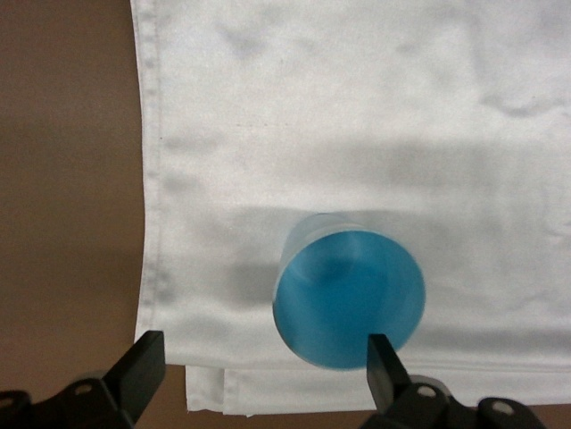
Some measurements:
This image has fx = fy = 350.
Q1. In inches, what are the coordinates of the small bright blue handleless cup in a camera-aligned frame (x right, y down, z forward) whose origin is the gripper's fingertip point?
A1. (2.1, -0.6, 3.1)

